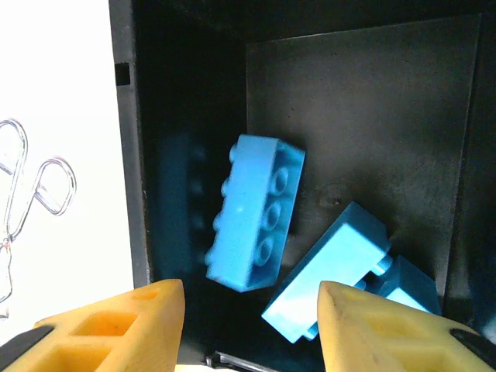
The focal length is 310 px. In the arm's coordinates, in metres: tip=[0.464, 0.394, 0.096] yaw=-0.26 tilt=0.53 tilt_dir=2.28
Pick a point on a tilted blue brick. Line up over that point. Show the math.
Tilted blue brick: at (256, 213)
Where the gripper would land: (311, 229)
Offset right in the image ≈ -0.016 m
Offset up in the image ≈ 0.016 m
Image right, in the arm's axes = (cos(yaw), sin(yaw)) = (cos(-0.26), sin(-0.26)) = (0.966, -0.257)
Image up, in the arm's axes = (-sin(yaw), cos(yaw)) = (0.257, 0.966)
Move = offset right * image right + offset up * image up = -0.016 * (0.966, -0.257) + 0.016 * (0.257, 0.966) = (-0.011, 0.020) m
Target = tip + move = (0.464, 0.394) + (-0.011, 0.020) = (0.453, 0.414) m
Distance to move = sqrt((-0.011)^2 + 0.020^2) = 0.023 m
Lined up to begin with (within 0.02 m)? 0.023 >= 0.02, so no
